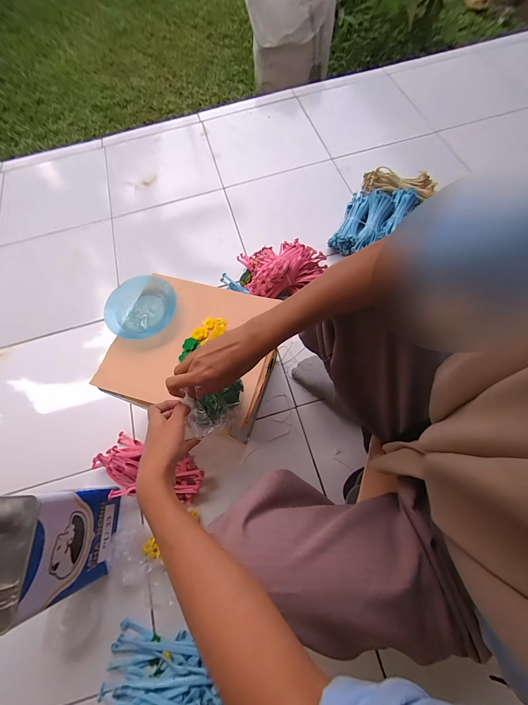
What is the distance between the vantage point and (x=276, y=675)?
0.188 m

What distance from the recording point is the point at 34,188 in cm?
109.1

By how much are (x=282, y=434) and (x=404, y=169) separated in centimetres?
106.1

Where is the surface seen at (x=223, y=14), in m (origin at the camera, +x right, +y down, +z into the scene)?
(-0.253, -2.090, 1.798)

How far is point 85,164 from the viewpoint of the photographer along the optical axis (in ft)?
3.673

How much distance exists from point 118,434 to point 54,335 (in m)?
0.358

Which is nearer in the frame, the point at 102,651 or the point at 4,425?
the point at 102,651

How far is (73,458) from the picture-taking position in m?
0.704

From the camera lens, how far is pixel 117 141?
107.6cm

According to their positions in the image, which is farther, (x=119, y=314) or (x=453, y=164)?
(x=453, y=164)

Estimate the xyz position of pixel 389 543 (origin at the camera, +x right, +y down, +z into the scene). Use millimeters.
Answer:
(150, 229, 348)

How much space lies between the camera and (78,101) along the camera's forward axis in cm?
158.0

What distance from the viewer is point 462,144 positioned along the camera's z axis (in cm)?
98.5

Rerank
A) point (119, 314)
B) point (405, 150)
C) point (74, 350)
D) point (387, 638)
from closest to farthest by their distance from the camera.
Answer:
point (387, 638)
point (119, 314)
point (74, 350)
point (405, 150)

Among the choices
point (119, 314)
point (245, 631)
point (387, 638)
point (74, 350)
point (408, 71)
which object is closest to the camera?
point (245, 631)

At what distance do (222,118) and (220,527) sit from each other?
132.0cm

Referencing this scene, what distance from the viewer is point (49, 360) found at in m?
0.786

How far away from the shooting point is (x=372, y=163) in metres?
1.036

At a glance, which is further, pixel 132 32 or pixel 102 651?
pixel 132 32

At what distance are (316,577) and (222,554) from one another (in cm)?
10.3

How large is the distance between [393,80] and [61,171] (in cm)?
134.4

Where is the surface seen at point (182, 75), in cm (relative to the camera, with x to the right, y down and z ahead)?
(-45.7, -155.1, 162.8)

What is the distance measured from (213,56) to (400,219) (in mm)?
1768
